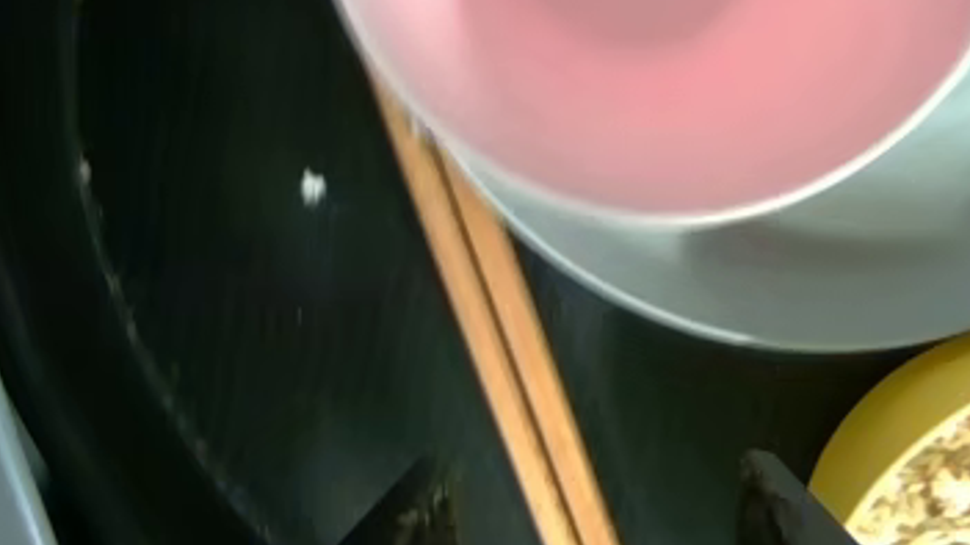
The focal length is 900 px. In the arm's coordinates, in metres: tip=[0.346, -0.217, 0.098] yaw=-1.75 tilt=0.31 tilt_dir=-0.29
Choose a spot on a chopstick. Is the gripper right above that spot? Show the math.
Chopstick: at (471, 242)
Spot straight below the gripper: (584, 298)
Offset right in the picture ≈ -0.024 m
Offset up in the picture ≈ 0.007 m
Picture right, in the arm's axes = (cos(yaw), sin(yaw)) = (cos(-1.75), sin(-1.75)) = (-0.178, -0.984)
Picture up, in the arm's axes = (-sin(yaw), cos(yaw)) = (0.984, -0.178)
Move = offset right × picture right + offset up × picture up = -0.024 × (-0.178, -0.984) + 0.007 × (0.984, -0.178) = (0.011, 0.022) m
Target = tip + move = (0.346, -0.217) + (0.011, 0.022) = (0.357, -0.195) m
Distance to move = √(0.011² + 0.022²) = 0.025 m
Lined up (within 0.02 m)? 0.025 ≥ 0.02, so no
